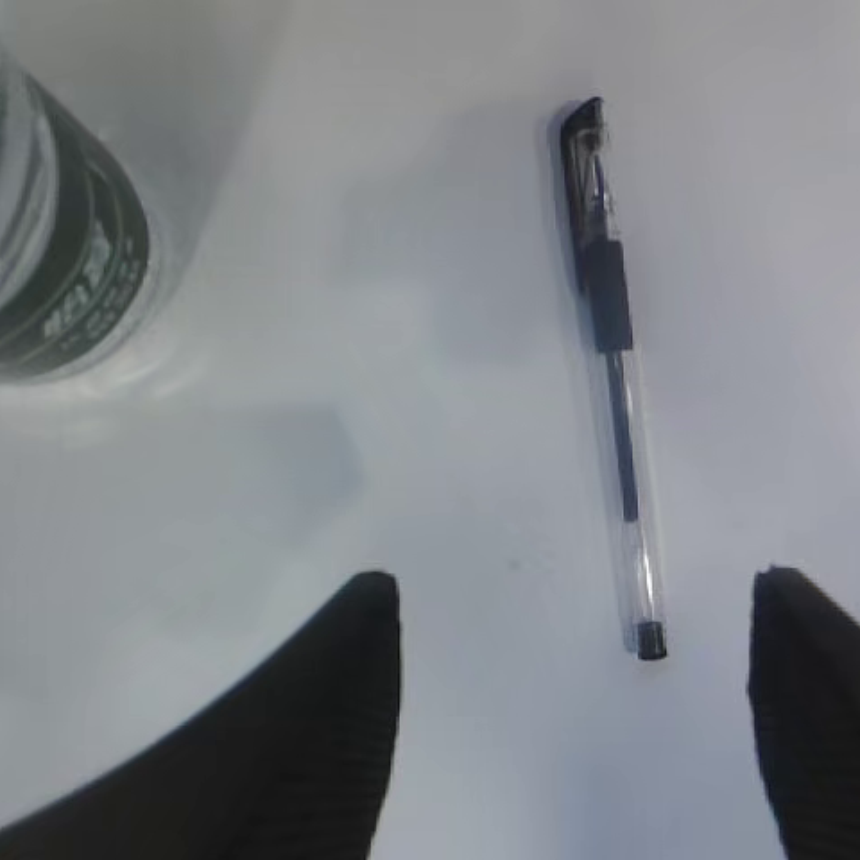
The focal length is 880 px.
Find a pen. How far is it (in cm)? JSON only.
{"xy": [599, 249], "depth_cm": 23.5}
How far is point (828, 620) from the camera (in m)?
0.101
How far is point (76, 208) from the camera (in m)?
0.150
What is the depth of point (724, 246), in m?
0.248
